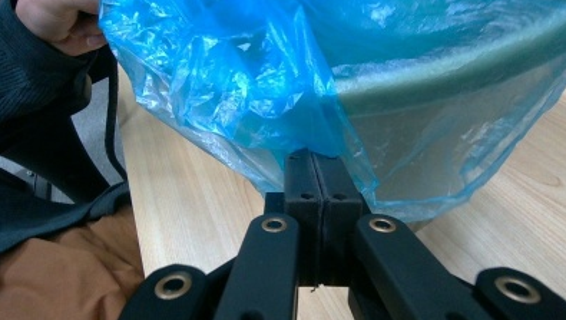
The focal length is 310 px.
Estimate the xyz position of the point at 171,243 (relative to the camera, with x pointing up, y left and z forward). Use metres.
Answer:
(-0.082, 0.111, 0.306)

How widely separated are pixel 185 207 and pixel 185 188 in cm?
2.4

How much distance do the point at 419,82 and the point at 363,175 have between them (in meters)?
0.05

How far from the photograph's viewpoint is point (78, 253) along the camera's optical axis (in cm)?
31.5

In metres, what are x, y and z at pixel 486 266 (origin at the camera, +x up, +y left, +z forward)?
(-0.079, -0.150, 0.230)

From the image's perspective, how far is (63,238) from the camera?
0.36 meters

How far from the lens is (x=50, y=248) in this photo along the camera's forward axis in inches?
12.71

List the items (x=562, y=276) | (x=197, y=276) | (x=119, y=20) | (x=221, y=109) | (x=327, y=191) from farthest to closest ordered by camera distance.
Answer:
(x=562, y=276), (x=119, y=20), (x=221, y=109), (x=327, y=191), (x=197, y=276)

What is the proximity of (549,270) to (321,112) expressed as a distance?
221 mm

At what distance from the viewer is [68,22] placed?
0.927 ft

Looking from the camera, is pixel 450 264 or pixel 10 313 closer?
pixel 450 264

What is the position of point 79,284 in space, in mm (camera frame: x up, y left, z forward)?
(-118, 192, 288)

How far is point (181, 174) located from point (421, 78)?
299 mm

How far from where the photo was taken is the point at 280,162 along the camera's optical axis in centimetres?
12.8

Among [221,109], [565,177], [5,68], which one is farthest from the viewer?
[5,68]

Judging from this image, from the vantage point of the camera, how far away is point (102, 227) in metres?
0.40

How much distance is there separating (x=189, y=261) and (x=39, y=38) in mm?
261

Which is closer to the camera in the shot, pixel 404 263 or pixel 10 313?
pixel 404 263

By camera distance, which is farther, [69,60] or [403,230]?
[69,60]

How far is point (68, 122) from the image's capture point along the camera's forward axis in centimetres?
44.3

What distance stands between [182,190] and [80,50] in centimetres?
18.3

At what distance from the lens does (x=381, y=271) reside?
6.0 centimetres

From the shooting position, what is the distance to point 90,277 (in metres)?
0.29
